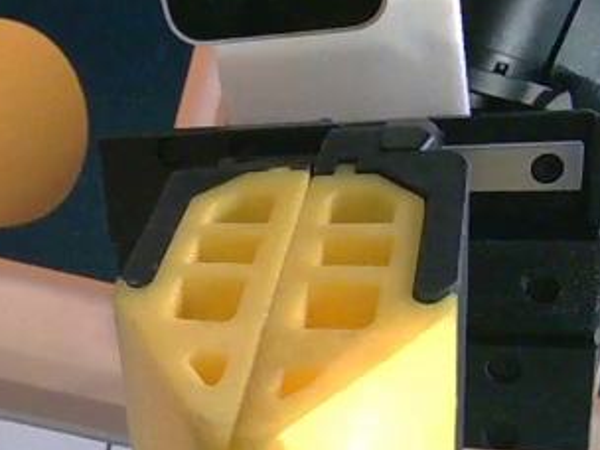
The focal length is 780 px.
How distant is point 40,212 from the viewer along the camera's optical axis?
0.668m

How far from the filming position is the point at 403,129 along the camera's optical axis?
0.496 ft

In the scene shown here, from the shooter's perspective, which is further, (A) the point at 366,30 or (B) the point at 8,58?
(B) the point at 8,58

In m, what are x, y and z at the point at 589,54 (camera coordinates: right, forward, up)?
(0.081, 0.243, 0.048)

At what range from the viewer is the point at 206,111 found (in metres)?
0.661

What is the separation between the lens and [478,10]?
0.215 metres

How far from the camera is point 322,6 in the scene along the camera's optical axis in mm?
151

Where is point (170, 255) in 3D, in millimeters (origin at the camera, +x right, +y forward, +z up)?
(-20, 121, -5)

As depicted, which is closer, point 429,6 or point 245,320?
point 245,320

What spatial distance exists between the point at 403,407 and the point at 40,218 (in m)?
0.619

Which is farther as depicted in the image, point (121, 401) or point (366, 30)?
point (121, 401)

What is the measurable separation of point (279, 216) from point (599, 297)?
69 mm

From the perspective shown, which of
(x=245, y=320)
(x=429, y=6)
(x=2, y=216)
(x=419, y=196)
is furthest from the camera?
(x=2, y=216)

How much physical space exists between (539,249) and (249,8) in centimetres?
7.2

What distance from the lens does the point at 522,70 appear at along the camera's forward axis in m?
0.223

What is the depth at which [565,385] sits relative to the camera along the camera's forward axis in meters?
0.160

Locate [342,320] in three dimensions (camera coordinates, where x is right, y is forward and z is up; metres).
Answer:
(0.006, 0.110, -0.013)

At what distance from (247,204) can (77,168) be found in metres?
0.559

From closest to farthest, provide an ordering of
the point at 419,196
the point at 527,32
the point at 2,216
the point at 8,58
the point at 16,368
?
the point at 419,196 < the point at 527,32 < the point at 8,58 < the point at 2,216 < the point at 16,368

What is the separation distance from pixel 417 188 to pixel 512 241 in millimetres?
38

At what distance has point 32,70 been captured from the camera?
62.7cm

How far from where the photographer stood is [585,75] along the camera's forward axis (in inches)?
9.71

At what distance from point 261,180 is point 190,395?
2.06 inches
